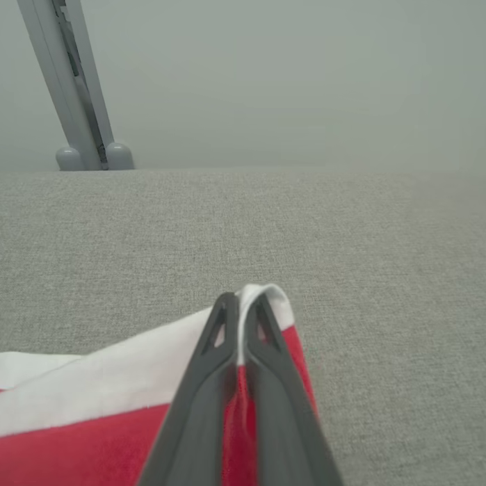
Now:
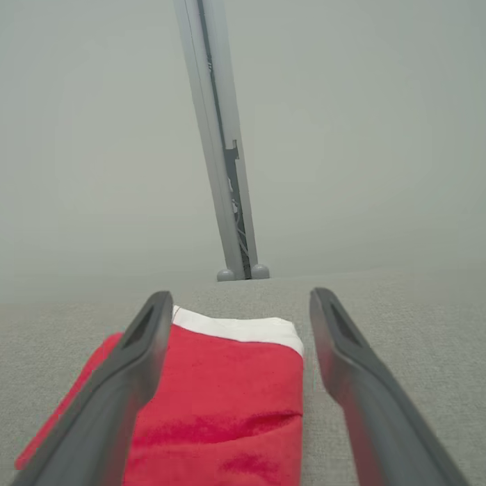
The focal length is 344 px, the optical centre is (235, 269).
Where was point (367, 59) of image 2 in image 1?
out of view
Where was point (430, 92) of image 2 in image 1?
out of view
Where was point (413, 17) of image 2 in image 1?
out of view
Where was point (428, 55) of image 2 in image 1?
out of view
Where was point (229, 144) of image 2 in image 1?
out of view
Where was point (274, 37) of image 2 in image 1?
out of view
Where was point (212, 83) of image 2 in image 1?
out of view
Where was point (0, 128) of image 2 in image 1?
out of view
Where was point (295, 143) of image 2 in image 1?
out of view
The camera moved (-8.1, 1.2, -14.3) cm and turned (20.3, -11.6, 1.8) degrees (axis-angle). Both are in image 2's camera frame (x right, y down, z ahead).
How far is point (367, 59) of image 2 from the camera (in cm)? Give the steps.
Same point in image 1: out of view, so can't triangulate
Depth by eye ~ 53.5 cm
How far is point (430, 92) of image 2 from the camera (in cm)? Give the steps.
Same point in image 1: out of view, so can't triangulate
Depth by eye ~ 54.7 cm
